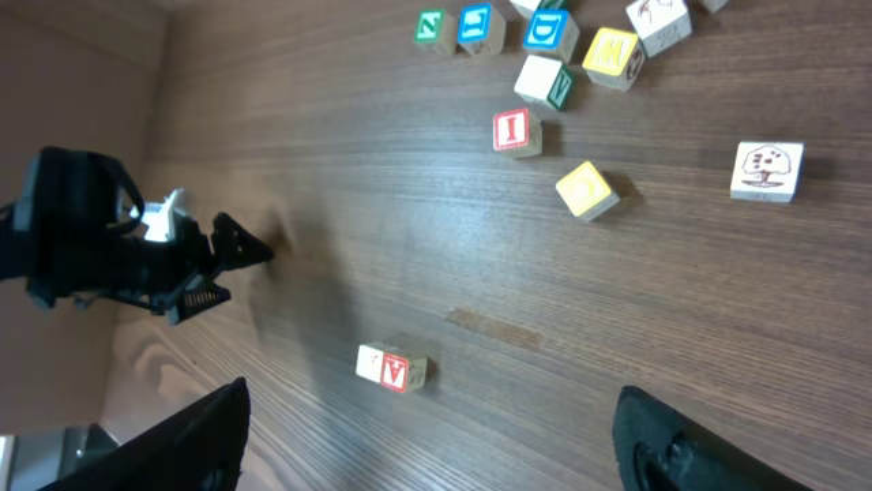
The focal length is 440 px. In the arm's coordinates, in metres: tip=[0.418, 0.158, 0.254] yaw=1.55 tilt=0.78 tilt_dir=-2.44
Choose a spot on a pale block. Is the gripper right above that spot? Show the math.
Pale block: at (767, 168)
Spot straight below the gripper: (636, 333)
Error right in the picture ≈ 0.080 m
Error up in the picture ≈ 0.100 m
Picture right, in the arm's axes = (cos(yaw), sin(yaw)) = (cos(1.55), sin(1.55)) = (0.021, 1.000)
Picture up, in the arm's axes = (-sin(yaw), cos(yaw)) = (-1.000, 0.021)
Move = error right × picture right + error up × picture up = 0.080 × (0.021, 1.000) + 0.100 × (-1.000, 0.021) = (-0.098, 0.082) m
Goal = tip + move = (0.418, 0.158) + (-0.098, 0.082) = (0.320, 0.240) m
Length of the move = √((-0.098)² + 0.082²) = 0.128 m
Lined up (within 0.02 m)? 0.128 ≥ 0.02, so no
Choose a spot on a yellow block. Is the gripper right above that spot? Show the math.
Yellow block: at (613, 47)
Spot straight below the gripper: (636, 333)
Error right in the picture ≈ -0.001 m
Error up in the picture ≈ 0.202 m
Picture right, in the arm's axes = (cos(yaw), sin(yaw)) = (cos(1.55), sin(1.55)) = (0.021, 1.000)
Picture up, in the arm's axes = (-sin(yaw), cos(yaw)) = (-1.000, 0.021)
Move = error right × picture right + error up × picture up = -0.001 × (0.021, 1.000) + 0.202 × (-1.000, 0.021) = (-0.202, 0.003) m
Goal = tip + move = (0.418, 0.158) + (-0.202, 0.003) = (0.216, 0.161) m
Length of the move = √((-0.202)² + 0.003²) = 0.202 m
Lined up (within 0.02 m)? 0.202 ≥ 0.02, so no
